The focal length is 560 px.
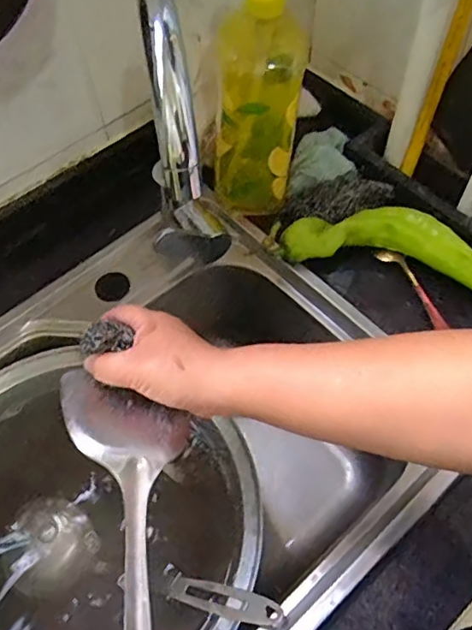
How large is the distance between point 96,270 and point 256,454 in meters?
0.28

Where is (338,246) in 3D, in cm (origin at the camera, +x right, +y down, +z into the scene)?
(11.1, -7.5, 61.8)

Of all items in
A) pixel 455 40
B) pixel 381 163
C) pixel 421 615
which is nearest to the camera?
pixel 421 615

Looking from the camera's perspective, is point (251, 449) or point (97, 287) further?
point (97, 287)

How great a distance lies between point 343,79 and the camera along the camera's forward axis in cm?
72.4

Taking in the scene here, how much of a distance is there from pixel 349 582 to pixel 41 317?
1.327ft

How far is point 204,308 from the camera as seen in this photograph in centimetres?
64.0

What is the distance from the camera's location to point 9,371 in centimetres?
60.1

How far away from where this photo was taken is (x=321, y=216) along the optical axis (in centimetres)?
65.2

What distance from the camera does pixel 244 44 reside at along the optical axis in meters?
0.55

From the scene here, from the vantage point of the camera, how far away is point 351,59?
0.69 metres

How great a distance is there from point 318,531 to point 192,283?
0.29m

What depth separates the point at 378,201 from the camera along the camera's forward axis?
2.109 ft

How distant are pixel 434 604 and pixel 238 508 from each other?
172mm

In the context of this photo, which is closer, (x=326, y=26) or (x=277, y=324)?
(x=277, y=324)

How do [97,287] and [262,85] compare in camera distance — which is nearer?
[262,85]

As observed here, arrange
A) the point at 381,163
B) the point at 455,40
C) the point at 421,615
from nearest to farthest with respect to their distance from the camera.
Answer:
1. the point at 421,615
2. the point at 455,40
3. the point at 381,163

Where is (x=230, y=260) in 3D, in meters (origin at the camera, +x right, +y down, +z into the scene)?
(-0.007, -0.063, 0.655)

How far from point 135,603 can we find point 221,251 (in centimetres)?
36.6

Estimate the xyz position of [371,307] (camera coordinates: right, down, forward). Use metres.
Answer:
(0.158, -0.009, 0.663)

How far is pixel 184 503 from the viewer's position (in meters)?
0.49

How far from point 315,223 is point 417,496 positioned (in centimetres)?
29.8

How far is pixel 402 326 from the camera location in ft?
2.13
